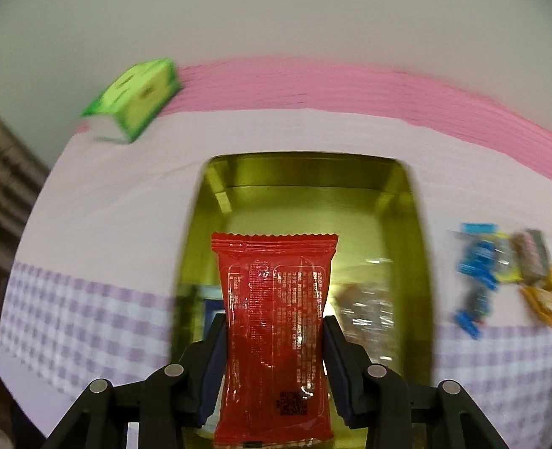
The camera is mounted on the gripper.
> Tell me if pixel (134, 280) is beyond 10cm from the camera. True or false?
True.
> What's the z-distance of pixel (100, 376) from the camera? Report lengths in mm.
169mm.
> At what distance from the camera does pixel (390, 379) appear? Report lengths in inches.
2.6in.
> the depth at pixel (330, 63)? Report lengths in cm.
35.4cm.
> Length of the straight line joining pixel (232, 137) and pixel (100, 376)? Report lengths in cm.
29.2cm.
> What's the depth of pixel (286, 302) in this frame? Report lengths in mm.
110mm.
